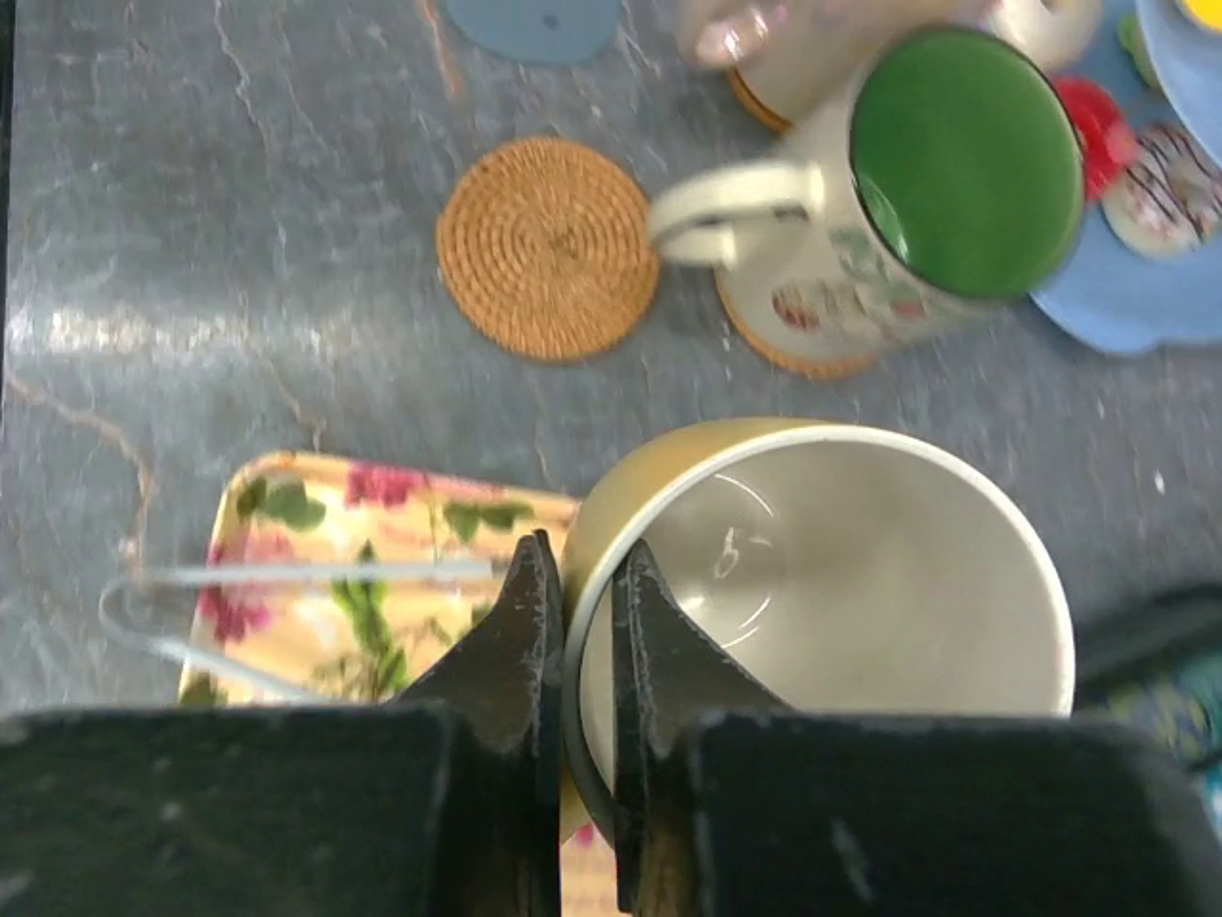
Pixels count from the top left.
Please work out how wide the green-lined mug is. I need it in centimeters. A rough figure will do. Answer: 9 centimetres
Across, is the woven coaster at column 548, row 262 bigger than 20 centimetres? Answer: nope
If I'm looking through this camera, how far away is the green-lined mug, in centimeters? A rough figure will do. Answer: 28 centimetres
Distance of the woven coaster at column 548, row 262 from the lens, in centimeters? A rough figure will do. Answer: 36 centimetres
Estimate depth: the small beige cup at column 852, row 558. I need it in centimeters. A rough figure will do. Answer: 17 centimetres
